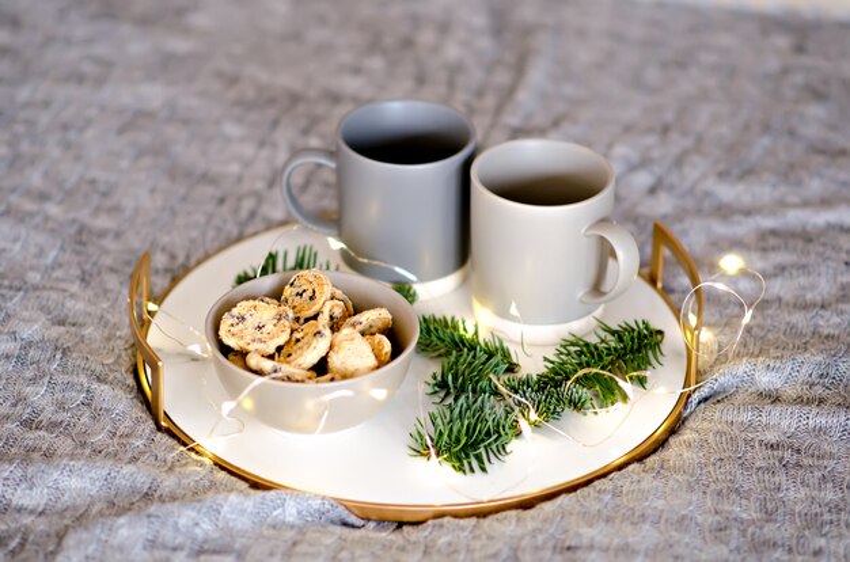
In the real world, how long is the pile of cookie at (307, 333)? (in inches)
4 inches

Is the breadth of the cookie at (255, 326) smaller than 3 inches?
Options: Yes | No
Yes

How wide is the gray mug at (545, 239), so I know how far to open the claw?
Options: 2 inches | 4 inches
4 inches

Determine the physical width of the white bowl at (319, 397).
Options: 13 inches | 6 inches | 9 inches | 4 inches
4 inches

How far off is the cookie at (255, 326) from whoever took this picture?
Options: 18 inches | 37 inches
37 inches

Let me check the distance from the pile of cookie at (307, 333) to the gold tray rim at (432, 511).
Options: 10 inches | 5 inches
5 inches

